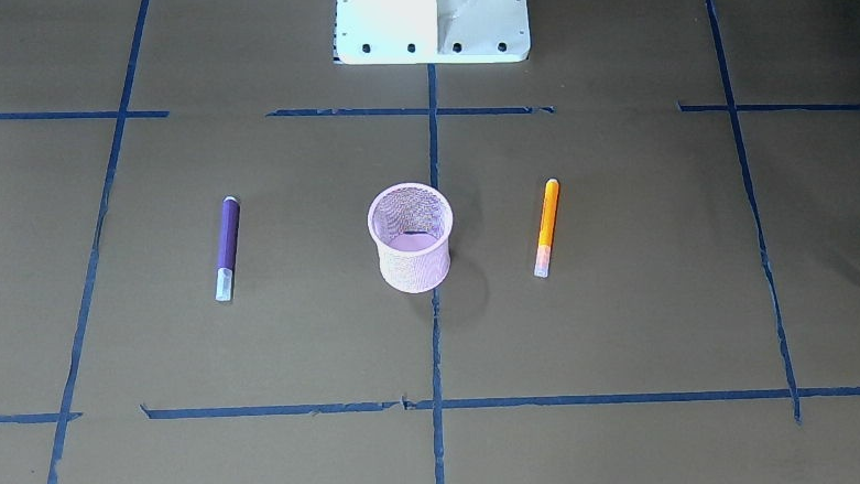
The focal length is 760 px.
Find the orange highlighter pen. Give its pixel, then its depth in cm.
(551, 193), 94.5 cm
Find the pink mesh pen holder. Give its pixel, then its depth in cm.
(410, 223), 91.1 cm
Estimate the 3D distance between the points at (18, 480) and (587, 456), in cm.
59.1
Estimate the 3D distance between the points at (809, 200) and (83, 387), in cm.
88.9
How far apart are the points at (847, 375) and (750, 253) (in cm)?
18.1
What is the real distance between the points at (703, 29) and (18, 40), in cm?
93.5
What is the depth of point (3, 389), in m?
0.818
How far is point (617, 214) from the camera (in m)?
0.950
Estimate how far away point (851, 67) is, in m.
1.060
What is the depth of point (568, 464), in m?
0.815
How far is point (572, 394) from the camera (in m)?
0.847
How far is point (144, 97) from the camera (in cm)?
98.1
